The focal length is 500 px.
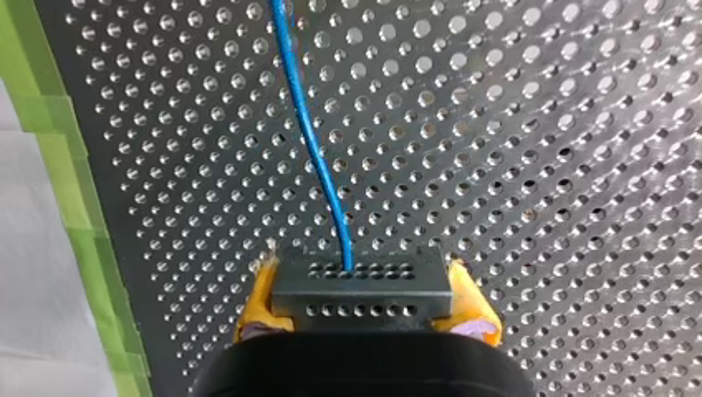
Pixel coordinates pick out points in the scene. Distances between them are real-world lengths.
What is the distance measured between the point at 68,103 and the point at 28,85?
0.03m

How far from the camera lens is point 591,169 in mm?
300

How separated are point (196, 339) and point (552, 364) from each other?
0.29m

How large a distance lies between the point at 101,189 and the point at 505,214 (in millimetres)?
299

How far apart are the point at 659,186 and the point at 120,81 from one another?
35.2cm

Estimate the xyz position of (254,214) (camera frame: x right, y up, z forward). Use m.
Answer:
(-0.072, -0.001, 0.364)

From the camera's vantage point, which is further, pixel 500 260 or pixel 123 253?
pixel 123 253

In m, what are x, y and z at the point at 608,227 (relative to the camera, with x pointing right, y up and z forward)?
(0.159, -0.009, 0.312)

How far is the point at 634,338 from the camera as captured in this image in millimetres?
341

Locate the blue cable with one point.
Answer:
(320,157)

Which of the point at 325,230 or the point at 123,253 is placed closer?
the point at 325,230

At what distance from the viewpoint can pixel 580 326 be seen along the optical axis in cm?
34.6

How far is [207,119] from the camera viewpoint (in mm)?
340

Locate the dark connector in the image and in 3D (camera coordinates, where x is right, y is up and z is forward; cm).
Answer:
[356,278], at (0.1, -1.5, 11.5)

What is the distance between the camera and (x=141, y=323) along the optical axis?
438mm

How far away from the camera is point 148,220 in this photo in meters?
0.39

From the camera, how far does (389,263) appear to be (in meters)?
0.12

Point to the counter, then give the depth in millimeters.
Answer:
(581, 166), 304 millimeters

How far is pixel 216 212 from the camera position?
371 millimetres

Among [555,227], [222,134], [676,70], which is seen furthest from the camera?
[222,134]
